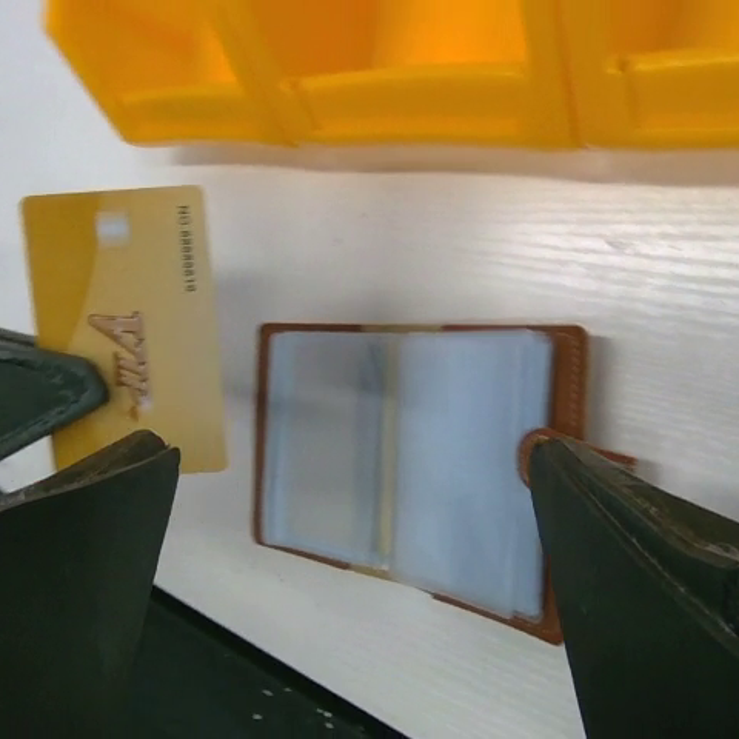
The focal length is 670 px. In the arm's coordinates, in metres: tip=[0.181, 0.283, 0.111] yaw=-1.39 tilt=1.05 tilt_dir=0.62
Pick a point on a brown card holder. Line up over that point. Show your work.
Brown card holder: pixel (568, 384)
Going straight down, the gripper lands at: (525, 426)
Gap right in the image ≈ 0.014 m
Gap up in the image ≈ 0.015 m
Image right, in the arm's axes = (cos(yaw), sin(yaw)) = (cos(-1.39), sin(-1.39)) = (0.180, -0.984)
Image up, in the arm's axes = (-sin(yaw), cos(yaw)) = (0.984, 0.180)
Move = gap right × image right + gap up × image up = 0.014 × (0.180, -0.984) + 0.015 × (0.984, 0.180) = (0.017, -0.011) m
Goal = tip + move = (0.181, 0.283) + (0.017, -0.011) = (0.198, 0.272) m
Length of the move = √(0.017² + (-0.011)²) = 0.02025 m
Already lined up (within 0.02 m)? 0.02025 ≥ 0.02, so no
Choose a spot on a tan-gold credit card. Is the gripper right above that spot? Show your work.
Tan-gold credit card: pixel (123, 299)
Going straight down, the gripper lands at: (525, 426)
Gap right in the image ≈ -0.080 m
Gap up in the image ≈ 0.039 m
Image right, in the arm's axes = (cos(yaw), sin(yaw)) = (cos(-1.39), sin(-1.39)) = (0.180, -0.984)
Image up, in the arm's axes = (-sin(yaw), cos(yaw)) = (0.984, 0.180)
Move = gap right × image right + gap up × image up = -0.080 × (0.180, -0.984) + 0.039 × (0.984, 0.180) = (0.024, 0.086) m
Goal = tip + move = (0.181, 0.283) + (0.024, 0.086) = (0.205, 0.369) m
Length of the move = √(0.024² + 0.086²) = 0.089 m
Lined up (within 0.02 m)? 0.089 ≥ 0.02, so no
